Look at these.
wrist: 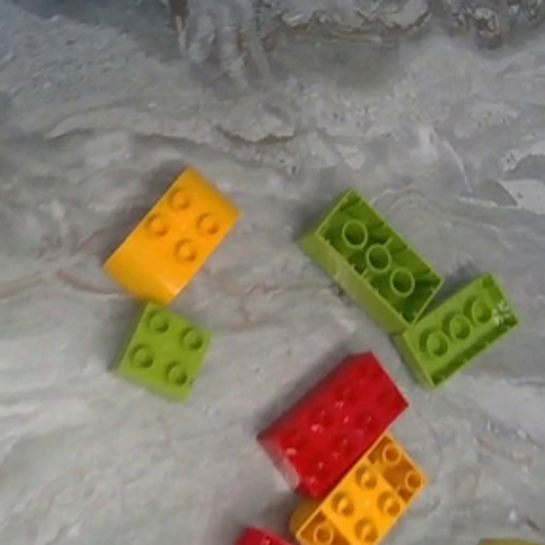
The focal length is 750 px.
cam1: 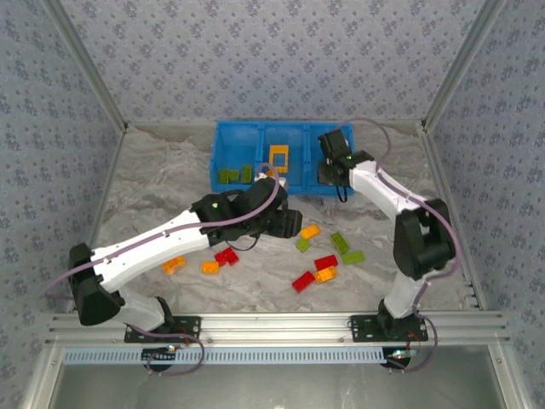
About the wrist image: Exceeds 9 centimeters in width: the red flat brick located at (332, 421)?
No.
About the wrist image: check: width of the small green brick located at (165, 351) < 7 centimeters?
Yes.
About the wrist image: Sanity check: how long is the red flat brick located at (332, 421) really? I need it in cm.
I'd say 6.6 centimeters.
